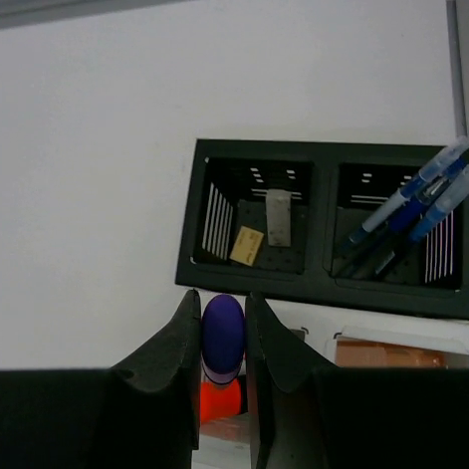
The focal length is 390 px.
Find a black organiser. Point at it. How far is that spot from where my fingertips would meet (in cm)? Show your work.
Where the fingertips would meet: pixel (224, 300), depth ≈ 14.9 cm
Black organiser: pixel (339, 181), depth ≈ 25.5 cm
Forward = object depth − fingertip depth = 25.5 − 14.9 = 10.6 cm
Right of the fingertips ≈ 7.2 cm
Down from the fingertips ≈ -6.2 cm
Straight-line distance = √(forward² + right² + down²) = √(10.6² + 7.2² + (-6.2)²) = 14.2 cm
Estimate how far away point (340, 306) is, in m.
0.24
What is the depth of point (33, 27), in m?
0.52
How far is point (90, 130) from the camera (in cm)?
46.4
